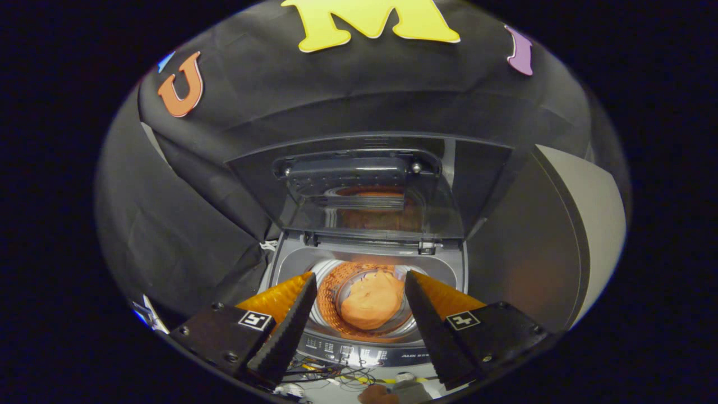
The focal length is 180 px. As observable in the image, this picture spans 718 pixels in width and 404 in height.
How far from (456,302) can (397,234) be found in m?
0.205

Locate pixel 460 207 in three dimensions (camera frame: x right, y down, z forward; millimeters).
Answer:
(126, 5, 214)

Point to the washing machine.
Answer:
[367,342]

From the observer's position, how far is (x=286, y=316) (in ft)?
0.249

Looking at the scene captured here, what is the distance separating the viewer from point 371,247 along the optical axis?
12.45 inches

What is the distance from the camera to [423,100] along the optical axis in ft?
1.273

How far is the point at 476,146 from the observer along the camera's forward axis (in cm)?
14.0

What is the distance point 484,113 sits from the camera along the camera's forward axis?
0.387 m

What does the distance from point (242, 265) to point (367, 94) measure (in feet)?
4.213

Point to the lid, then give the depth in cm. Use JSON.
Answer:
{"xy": [359, 191], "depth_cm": 21.2}

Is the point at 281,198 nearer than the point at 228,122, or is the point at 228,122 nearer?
the point at 281,198

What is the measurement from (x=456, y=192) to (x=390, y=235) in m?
0.143

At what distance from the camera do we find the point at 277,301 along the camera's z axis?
0.089 metres

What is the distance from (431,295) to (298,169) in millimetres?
192

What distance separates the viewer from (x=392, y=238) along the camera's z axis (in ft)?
0.998

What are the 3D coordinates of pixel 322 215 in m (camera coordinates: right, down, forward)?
(-0.064, 0.019, 0.273)

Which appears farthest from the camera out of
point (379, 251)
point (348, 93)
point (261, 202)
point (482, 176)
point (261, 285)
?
point (261, 285)

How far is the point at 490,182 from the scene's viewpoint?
0.556ft

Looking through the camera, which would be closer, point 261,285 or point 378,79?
point 378,79
